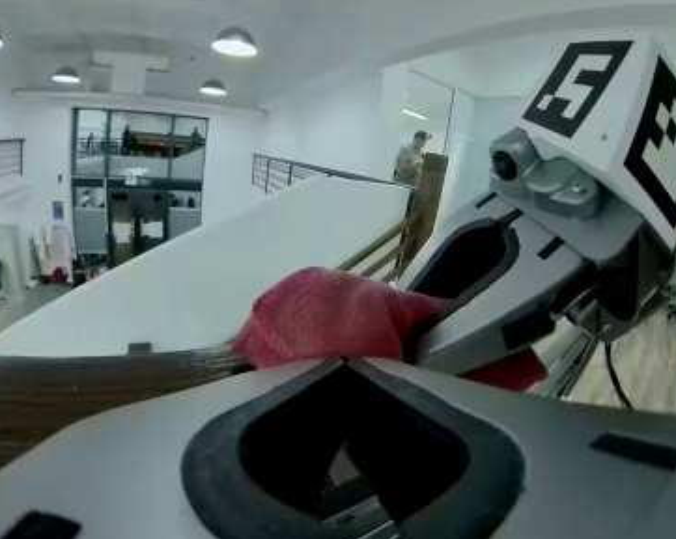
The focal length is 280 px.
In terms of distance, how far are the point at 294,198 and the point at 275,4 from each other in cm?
365.7

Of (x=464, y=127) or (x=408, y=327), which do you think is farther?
(x=464, y=127)

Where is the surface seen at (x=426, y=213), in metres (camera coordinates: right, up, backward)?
(0.721, 0.443, -2.194)

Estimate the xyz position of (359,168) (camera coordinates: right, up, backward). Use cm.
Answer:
(26.5, 123.9, -331.8)

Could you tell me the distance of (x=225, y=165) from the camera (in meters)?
6.836

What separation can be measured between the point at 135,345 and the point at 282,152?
193.76 inches

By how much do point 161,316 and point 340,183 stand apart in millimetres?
1470

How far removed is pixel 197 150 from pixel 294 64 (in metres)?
3.936

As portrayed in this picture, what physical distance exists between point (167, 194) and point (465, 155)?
23.130 feet

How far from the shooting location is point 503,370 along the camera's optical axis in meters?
0.140

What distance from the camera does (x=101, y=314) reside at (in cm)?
146.1

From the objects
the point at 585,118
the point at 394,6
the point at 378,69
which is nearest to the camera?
the point at 585,118

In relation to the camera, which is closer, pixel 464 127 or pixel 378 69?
pixel 378 69

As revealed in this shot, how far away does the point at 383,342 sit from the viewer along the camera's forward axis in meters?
0.132

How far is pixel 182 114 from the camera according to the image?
5.934m

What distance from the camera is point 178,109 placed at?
567.7 cm

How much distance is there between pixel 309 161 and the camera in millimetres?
4469

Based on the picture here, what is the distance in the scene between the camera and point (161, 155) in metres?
6.177

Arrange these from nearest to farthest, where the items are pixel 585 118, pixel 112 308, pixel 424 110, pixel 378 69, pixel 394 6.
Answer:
pixel 585 118, pixel 112 308, pixel 394 6, pixel 378 69, pixel 424 110

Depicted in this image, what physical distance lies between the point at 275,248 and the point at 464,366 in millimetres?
1776

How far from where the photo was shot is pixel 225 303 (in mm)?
1811

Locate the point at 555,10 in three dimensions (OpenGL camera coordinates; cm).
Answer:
(125.1, 141.2, -92.9)

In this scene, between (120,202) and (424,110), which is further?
(120,202)
